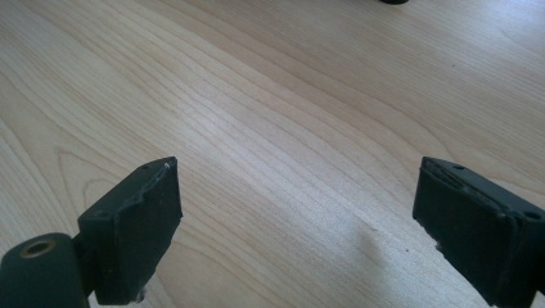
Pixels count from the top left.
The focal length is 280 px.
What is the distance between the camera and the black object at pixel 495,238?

73 millimetres

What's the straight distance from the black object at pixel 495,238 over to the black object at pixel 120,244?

99 millimetres

